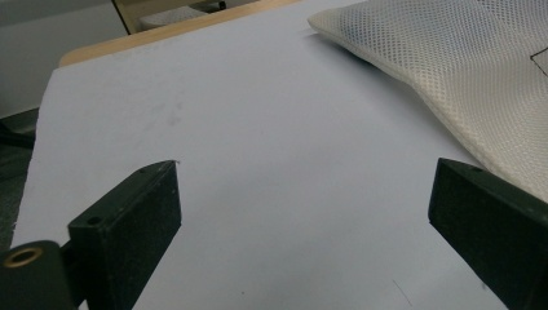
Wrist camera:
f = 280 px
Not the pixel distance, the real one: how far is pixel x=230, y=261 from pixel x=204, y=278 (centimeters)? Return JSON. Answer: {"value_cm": 2}
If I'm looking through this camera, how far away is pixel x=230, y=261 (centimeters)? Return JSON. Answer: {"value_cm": 21}
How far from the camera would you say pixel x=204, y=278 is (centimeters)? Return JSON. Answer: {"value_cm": 21}
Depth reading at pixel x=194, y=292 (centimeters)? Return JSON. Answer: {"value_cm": 21}
